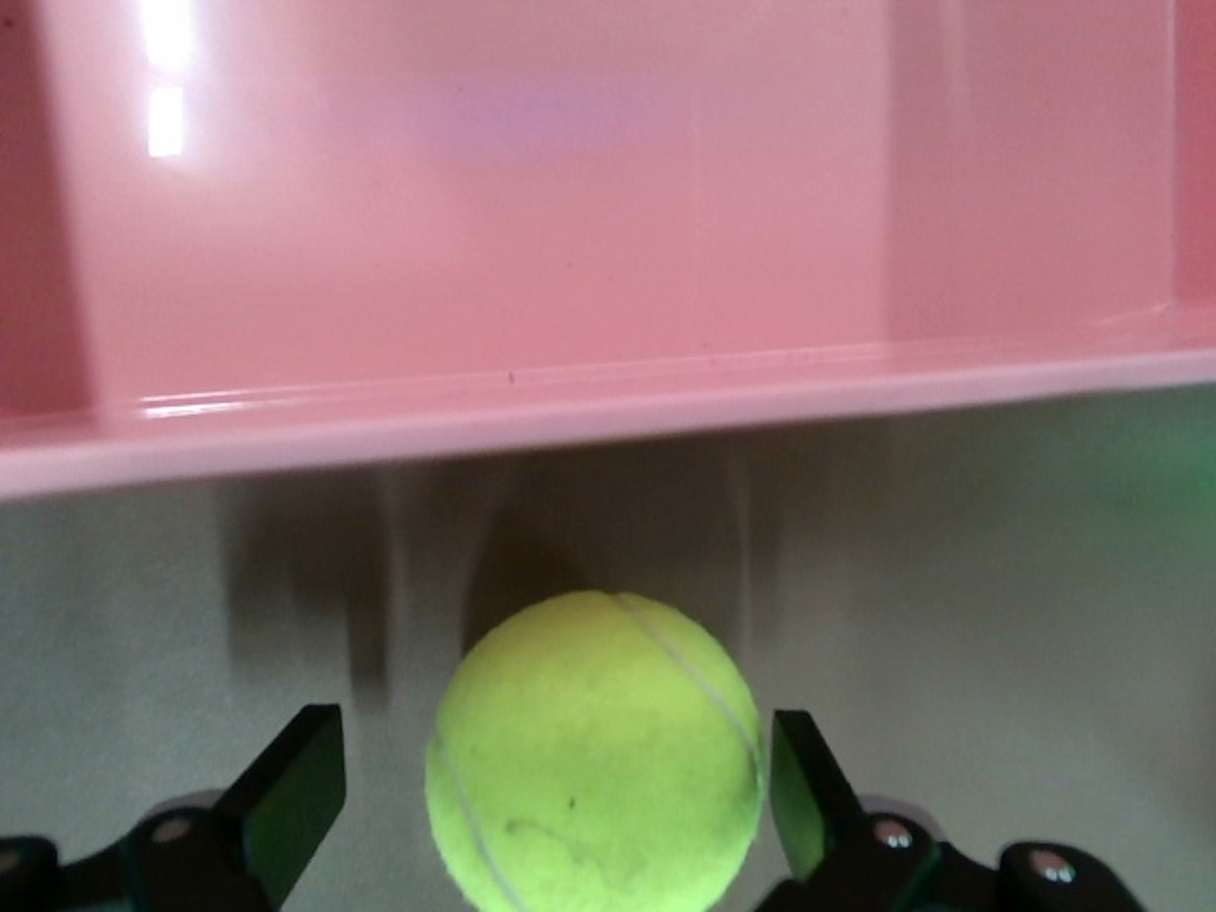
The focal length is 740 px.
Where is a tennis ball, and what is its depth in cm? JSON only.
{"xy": [597, 745], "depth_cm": 12.1}
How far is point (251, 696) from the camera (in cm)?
16.2
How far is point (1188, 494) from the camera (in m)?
0.219
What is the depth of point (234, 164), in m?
0.154
